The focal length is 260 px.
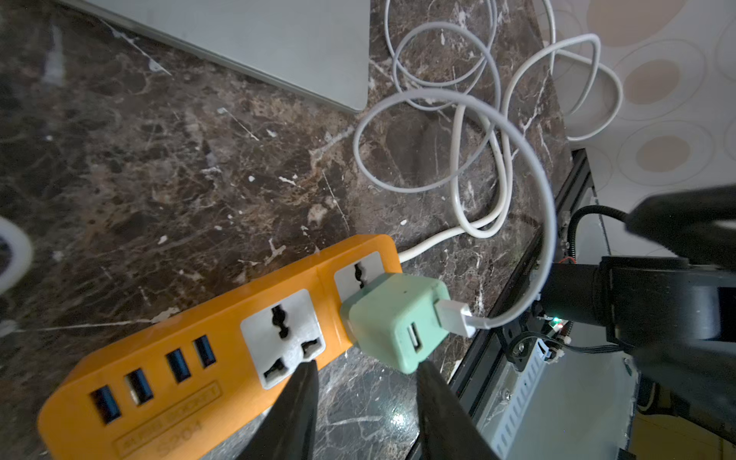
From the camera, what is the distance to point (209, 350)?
0.11 m

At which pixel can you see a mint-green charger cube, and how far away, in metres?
[393,319], 0.110 metres

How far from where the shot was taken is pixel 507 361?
0.29 metres

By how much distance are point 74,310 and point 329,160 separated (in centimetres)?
14.2

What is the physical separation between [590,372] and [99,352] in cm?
62.5

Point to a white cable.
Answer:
(507, 163)

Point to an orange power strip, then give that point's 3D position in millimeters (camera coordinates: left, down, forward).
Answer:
(160, 378), at (79, 54, 100)

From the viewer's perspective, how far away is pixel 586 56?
1.391 ft

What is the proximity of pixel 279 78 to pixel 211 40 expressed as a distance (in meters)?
0.04

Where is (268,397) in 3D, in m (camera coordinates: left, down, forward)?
(0.045, 0.073, 0.121)

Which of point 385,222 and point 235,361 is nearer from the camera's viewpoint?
point 235,361

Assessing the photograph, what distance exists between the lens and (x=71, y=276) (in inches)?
4.20

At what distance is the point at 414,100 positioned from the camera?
229 mm

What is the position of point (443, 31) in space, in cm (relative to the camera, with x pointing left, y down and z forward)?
(-7.9, -18.5, 25.7)

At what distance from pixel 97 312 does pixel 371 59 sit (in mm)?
220

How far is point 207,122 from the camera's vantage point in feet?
0.45

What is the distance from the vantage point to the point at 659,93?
1.295 feet

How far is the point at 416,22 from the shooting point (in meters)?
0.23

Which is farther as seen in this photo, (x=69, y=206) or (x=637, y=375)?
(x=637, y=375)

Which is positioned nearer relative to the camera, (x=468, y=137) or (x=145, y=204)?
(x=145, y=204)
